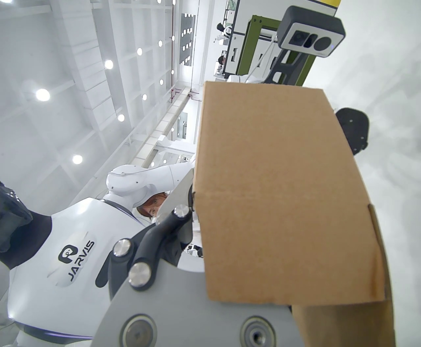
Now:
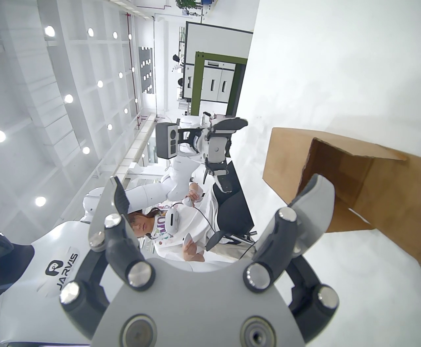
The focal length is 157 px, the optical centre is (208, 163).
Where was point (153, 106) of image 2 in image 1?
[189, 79]
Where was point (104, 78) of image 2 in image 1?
[144, 45]
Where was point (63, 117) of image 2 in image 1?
[103, 82]
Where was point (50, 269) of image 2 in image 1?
[63, 255]
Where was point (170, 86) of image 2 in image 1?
[209, 59]
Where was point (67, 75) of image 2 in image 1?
[109, 40]
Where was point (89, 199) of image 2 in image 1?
[112, 177]
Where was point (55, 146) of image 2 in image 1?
[94, 110]
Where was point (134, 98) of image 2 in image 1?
[170, 69]
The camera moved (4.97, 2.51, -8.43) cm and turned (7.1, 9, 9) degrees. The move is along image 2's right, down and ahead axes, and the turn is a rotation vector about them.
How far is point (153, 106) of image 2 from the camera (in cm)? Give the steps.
Same point in image 1: (189, 79)
Lens distortion: small
Corrected for the turn = (189, 79) rotated by (-7.1, -9, -9) degrees = (154, 106)
Shift in x = 154 - 153 = 1 px, too small to triangulate
Depth ≈ 638.4 cm
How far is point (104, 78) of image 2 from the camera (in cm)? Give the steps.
Same point in image 1: (144, 45)
Lens distortion: too large to triangulate
Depth ≈ 479.3 cm
